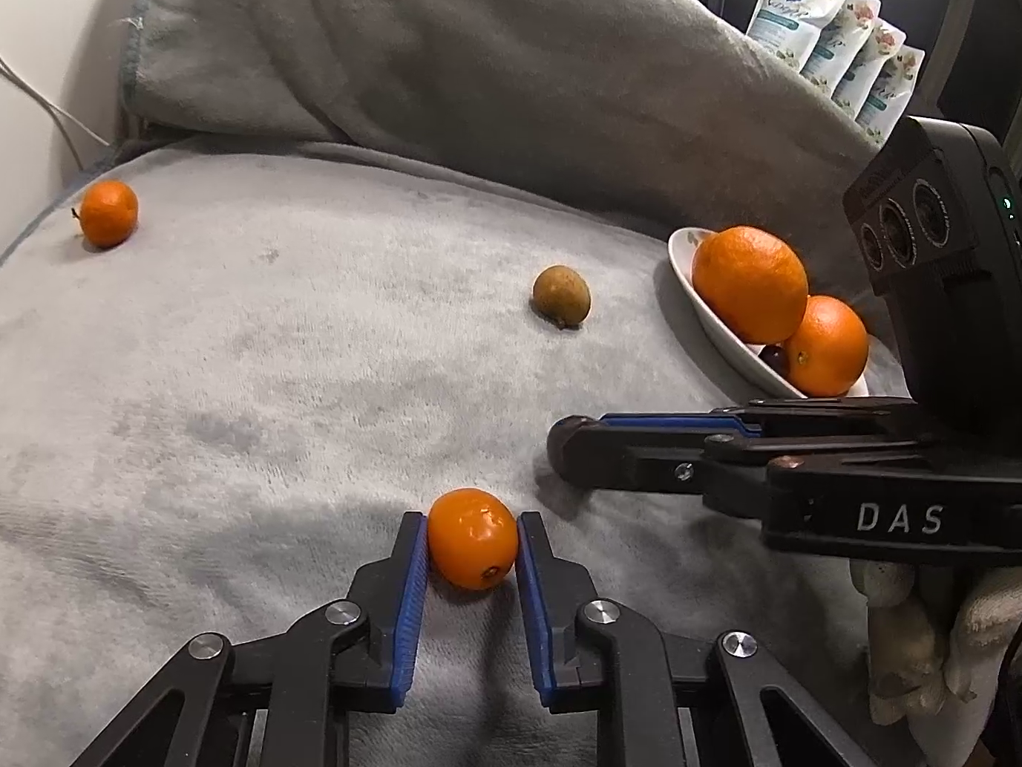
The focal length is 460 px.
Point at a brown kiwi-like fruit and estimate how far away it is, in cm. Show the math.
Position in the image: (561, 295)
Opposite edges: (535, 280), (588, 312)
Apparent size = sqrt((588 - 535)^2 + (312 - 280)^2) = 62 px
Real size: about 3.0 cm
Distance from the camera = focal length * real size / apparent size = 460 * 3.0 / 62 = 22.3 cm
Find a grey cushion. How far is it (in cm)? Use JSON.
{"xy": [482, 64], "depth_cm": 23.0}
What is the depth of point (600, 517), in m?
0.151
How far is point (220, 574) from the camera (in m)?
0.105
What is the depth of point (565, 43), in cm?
21.6
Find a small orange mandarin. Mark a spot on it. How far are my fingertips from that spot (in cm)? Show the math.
Where the fingertips would meet: pixel (470, 526), depth: about 13.1 cm
Small orange mandarin: pixel (472, 548), depth: about 10.6 cm
Forward = object depth - fingertip depth = 10.6 - 13.1 = -2.5 cm
Right of the fingertips: about 0.0 cm
Down from the fingertips: about -0.1 cm
Distance = sqrt(forward^2 + right^2 + down^2) = sqrt((-2.5)^2 + 0.0^2 + (-0.1)^2) = 2.5 cm
